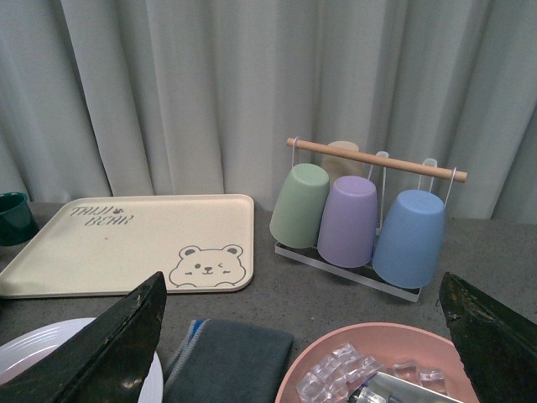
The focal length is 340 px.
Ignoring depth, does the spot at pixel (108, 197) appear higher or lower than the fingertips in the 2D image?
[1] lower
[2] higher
[2] higher
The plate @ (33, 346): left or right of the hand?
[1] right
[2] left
[2] left
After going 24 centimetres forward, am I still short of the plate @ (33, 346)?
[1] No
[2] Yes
[1] No
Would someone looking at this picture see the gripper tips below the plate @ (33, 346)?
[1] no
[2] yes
[1] no
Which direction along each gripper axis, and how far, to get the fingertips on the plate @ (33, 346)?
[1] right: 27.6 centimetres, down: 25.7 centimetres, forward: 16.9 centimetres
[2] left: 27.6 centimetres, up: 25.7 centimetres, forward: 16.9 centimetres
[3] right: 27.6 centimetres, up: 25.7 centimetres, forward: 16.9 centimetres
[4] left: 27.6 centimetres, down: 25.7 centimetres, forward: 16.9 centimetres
[4] left: 27.6 centimetres, down: 25.7 centimetres, forward: 16.9 centimetres
